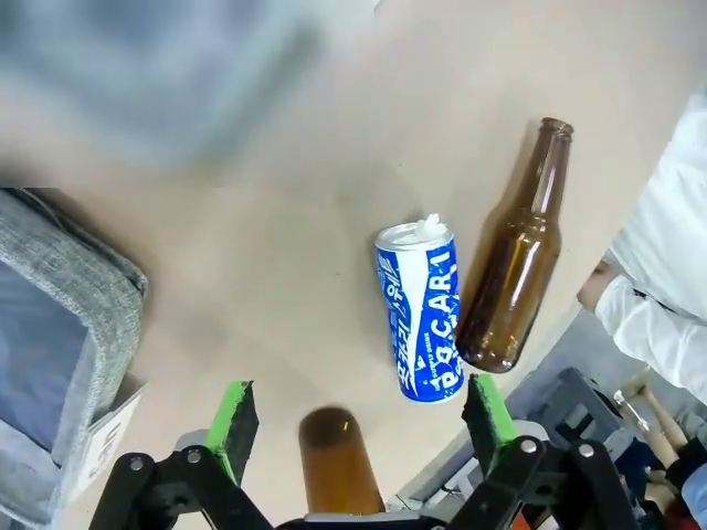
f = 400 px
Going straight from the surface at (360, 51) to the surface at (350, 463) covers twenty-nine centimetres.
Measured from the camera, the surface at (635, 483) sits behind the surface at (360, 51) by one hundred twenty-eight centimetres.
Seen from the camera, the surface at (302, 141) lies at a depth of twenty-five centimetres.
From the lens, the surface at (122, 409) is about twenty-five centimetres away.
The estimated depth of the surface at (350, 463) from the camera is twenty-seven centimetres.
